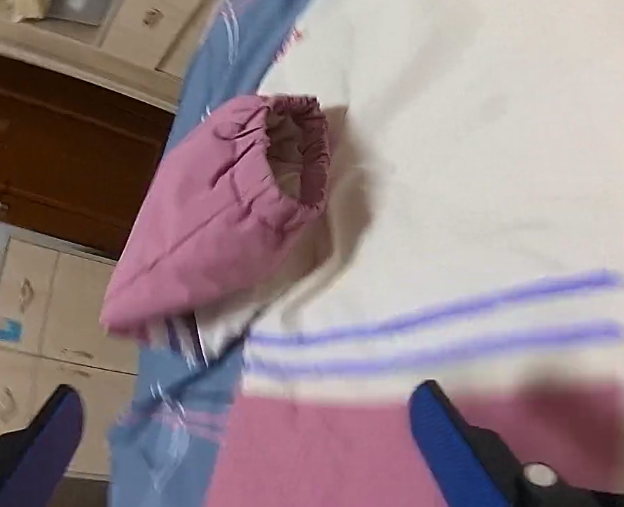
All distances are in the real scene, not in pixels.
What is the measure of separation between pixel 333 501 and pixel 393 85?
242mm

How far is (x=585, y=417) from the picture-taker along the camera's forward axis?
0.425 ft

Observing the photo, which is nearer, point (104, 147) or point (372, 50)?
point (372, 50)

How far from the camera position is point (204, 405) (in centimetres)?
34.0

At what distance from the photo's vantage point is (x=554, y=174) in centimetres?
17.3

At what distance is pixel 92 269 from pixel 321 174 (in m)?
1.523

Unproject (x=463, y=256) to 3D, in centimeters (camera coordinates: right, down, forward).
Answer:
(7.3, 0.1, 19.8)

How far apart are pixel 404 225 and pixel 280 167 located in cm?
8.1

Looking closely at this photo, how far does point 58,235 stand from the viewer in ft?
5.473

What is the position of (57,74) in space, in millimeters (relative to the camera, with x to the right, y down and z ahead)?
(-1327, -987, 1877)

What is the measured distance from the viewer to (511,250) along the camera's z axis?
18.0cm

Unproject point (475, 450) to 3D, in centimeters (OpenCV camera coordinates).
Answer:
(3.8, 4.3, 8.4)

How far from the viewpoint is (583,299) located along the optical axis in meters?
0.148

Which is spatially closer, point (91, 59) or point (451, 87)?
point (451, 87)

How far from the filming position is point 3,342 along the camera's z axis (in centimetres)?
120.7

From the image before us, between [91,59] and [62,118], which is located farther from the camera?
[62,118]

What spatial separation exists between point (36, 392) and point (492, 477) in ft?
5.208

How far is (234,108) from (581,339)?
21.9 centimetres

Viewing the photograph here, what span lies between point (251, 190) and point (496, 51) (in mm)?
161

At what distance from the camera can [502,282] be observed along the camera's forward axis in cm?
17.8

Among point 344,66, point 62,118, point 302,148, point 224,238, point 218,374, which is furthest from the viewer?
point 62,118

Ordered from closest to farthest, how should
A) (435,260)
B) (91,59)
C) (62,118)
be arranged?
(435,260) → (91,59) → (62,118)

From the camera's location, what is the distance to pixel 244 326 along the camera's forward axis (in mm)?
288
